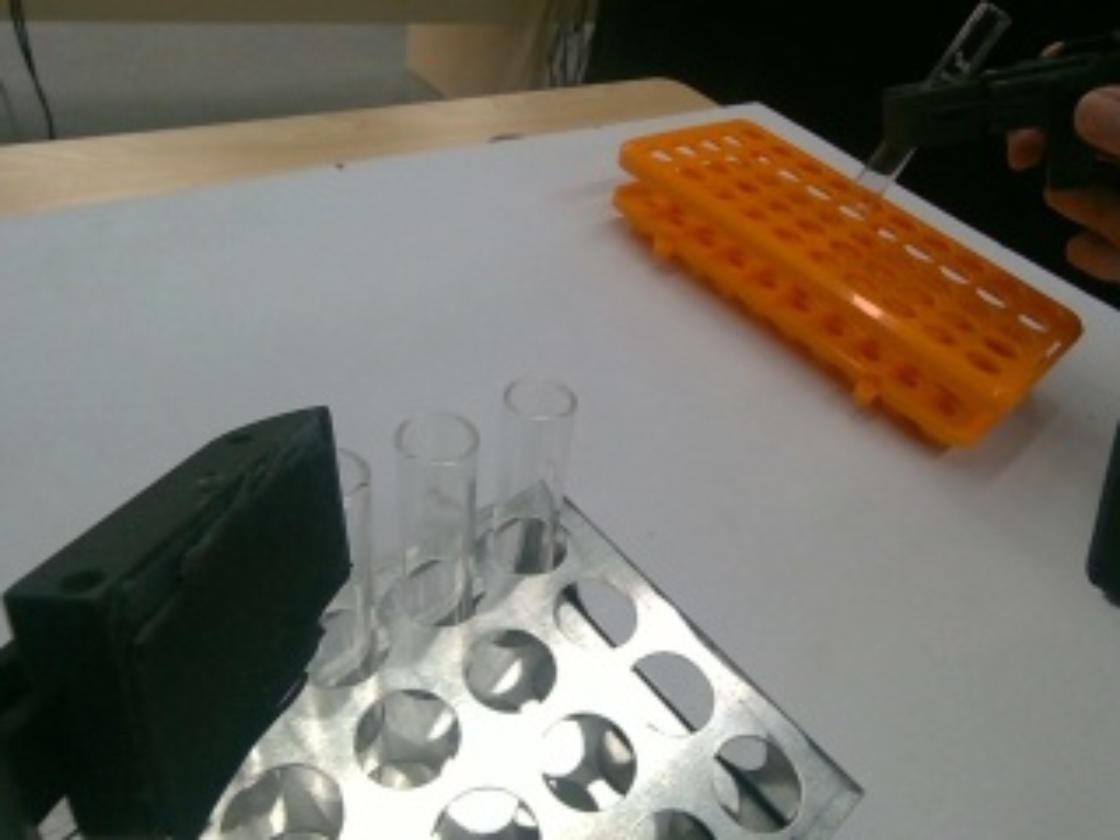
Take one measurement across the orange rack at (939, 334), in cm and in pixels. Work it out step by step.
Actual span ≈ 23.8 cm
Edges: (623, 147), (1023, 391)
Apparent span = √((1023 − 623)² + (391 − 147)²) = 469 px
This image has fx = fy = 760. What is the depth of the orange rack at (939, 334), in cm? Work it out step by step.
Depth = focal length × actual span ÷ apparent span = 760 × 23.8 ÷ 469 = 38.6 cm
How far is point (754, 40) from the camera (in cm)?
135.2
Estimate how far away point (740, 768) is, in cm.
15.0
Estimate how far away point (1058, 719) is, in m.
0.27
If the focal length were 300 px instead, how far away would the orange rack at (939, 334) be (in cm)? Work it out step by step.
Depth = focal length × actual span ÷ apparent span = 300 × 23.8 ÷ 469 = 15.2 cm
